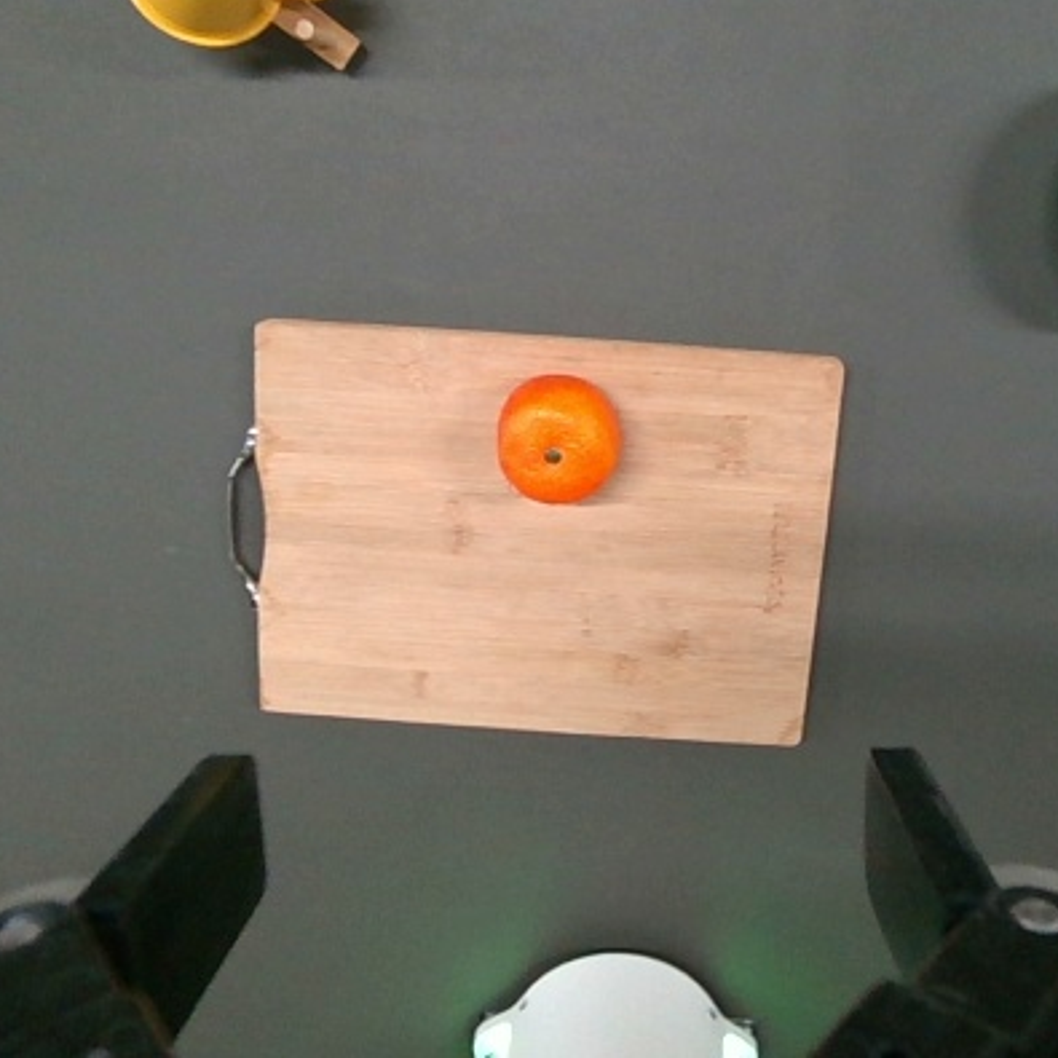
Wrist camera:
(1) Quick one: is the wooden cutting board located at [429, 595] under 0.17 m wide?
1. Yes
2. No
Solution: 2.
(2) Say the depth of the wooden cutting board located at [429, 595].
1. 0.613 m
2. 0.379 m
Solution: 1.
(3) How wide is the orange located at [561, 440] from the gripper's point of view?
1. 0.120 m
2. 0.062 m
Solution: 2.
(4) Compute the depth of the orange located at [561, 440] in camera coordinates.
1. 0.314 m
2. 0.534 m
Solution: 2.
